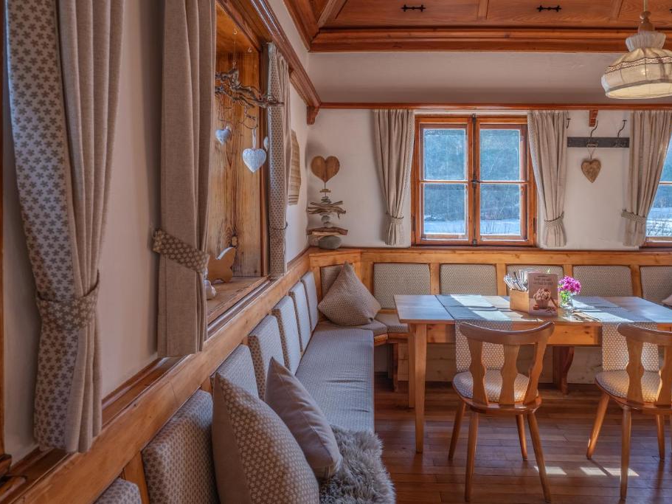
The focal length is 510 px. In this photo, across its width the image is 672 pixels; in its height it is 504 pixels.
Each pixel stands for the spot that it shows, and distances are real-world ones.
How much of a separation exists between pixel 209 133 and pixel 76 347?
84cm

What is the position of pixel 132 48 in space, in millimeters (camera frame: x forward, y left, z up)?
(1365, 533, 534)

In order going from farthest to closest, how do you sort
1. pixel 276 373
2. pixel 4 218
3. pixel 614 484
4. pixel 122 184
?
pixel 614 484 → pixel 276 373 → pixel 122 184 → pixel 4 218

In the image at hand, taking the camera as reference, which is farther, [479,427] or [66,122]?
[479,427]

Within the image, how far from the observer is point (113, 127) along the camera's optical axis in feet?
3.46

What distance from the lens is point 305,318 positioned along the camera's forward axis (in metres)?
3.60

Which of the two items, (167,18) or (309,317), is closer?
(167,18)

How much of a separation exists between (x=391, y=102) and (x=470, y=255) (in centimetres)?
162

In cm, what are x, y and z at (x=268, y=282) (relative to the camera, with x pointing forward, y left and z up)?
(297, 39, -18)

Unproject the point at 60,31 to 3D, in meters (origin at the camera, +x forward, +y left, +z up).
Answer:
(0.90, 0.47, 0.38)

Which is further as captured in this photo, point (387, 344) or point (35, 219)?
point (387, 344)

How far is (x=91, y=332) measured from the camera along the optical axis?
3.18 ft

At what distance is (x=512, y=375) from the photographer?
246cm

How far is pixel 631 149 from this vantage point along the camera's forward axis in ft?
15.2

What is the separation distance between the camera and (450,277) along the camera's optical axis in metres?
4.67

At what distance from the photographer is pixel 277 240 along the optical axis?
10.2 ft

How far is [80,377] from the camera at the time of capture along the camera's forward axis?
94cm

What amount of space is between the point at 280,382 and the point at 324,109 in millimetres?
3545

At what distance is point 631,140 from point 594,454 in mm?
2993

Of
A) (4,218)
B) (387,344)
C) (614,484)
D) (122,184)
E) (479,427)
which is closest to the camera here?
(4,218)

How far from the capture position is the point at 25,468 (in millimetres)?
915

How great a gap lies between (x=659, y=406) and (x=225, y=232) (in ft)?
8.19

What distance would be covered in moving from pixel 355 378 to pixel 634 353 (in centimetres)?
144
